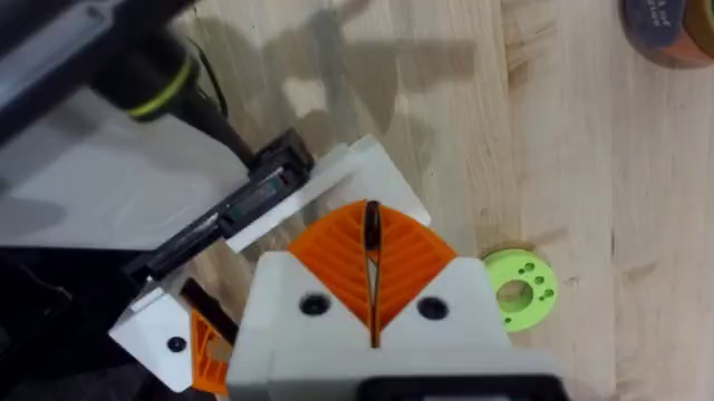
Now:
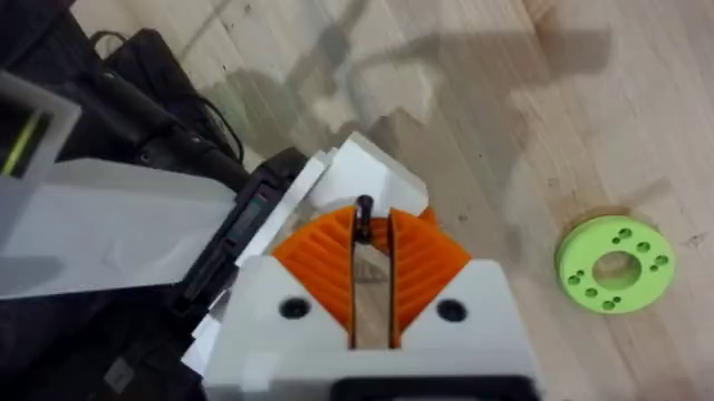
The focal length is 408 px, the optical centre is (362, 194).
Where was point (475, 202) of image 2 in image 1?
hidden
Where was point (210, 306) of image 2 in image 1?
[164, 279]
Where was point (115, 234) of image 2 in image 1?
[138, 186]
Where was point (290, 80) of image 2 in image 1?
[267, 49]
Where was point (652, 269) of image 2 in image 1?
[540, 299]
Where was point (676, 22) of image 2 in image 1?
[607, 106]
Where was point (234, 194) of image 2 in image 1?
[246, 169]
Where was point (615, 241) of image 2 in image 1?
[520, 271]
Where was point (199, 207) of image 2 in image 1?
[220, 173]
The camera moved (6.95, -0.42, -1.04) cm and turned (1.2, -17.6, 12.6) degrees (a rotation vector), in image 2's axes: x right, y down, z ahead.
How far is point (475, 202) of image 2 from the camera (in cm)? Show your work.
Match in image 1: hidden, so can't triangulate
Depth by eye ≈ 37.1 cm
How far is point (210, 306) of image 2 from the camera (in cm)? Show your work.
Match in image 1: (164, 279)
Lens distortion: small
Corrected for the turn = (164, 279) rotated by (-1.2, 17.6, -12.6) degrees = (323, 305)
Shift in x = 323 − 210 = 113 px
Pixels from centre = 323 − 362 = -39 px
Depth = (focal length × move right − pixels from centre × move ahead) / shift = (408 × 6.95 − (-39) × (-1.04)) / 113 = (2835.6 − 40.56) / 113 = 2795.04 / 113 = 24.7 cm
